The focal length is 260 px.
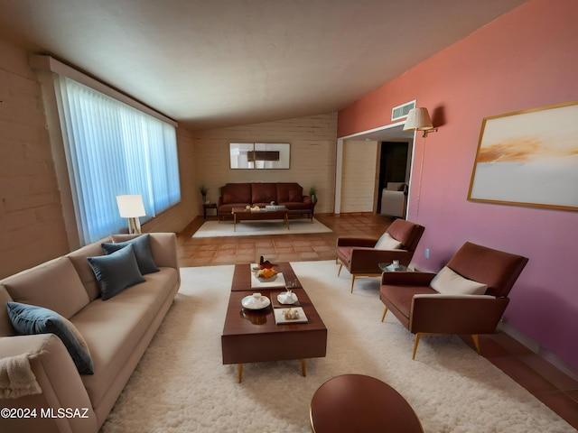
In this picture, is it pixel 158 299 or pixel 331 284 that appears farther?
pixel 331 284

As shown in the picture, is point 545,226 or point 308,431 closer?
point 308,431

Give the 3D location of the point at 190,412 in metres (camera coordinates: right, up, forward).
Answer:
(-0.61, -1.22, 1.60)

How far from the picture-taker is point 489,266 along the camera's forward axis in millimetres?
2160

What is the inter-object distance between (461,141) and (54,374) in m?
3.87

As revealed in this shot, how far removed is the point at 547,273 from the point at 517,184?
0.79 m

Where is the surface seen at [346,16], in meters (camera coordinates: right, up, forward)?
(0.49, 1.72, 2.21)

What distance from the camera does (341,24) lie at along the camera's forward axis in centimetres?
234

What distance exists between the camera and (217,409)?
162 centimetres

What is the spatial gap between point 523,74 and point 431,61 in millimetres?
1391

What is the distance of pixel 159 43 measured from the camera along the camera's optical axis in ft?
7.19

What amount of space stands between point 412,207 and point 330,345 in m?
2.62

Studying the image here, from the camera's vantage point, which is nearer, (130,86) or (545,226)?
(545,226)

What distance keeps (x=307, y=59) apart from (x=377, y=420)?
3.44 meters

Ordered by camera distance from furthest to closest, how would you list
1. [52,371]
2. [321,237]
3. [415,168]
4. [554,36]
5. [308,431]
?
1. [321,237]
2. [415,168]
3. [554,36]
4. [308,431]
5. [52,371]

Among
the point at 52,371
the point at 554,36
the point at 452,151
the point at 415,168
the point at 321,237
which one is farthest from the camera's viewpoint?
the point at 321,237

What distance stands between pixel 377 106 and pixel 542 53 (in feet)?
9.55

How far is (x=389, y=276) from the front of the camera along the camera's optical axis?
8.23 ft

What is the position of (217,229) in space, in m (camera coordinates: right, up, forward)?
(-1.66, -0.30, 5.96)

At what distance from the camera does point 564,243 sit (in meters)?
2.00

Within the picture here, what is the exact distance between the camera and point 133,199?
305 centimetres

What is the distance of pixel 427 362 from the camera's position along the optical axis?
203 cm

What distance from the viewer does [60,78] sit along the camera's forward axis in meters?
2.37
